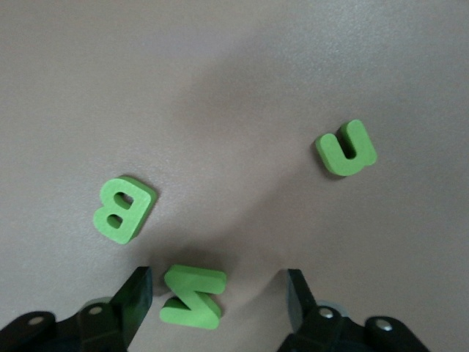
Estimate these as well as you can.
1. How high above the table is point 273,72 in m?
Point 273,72 is 0.000 m above the table.
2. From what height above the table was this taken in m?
The camera is 0.148 m above the table.
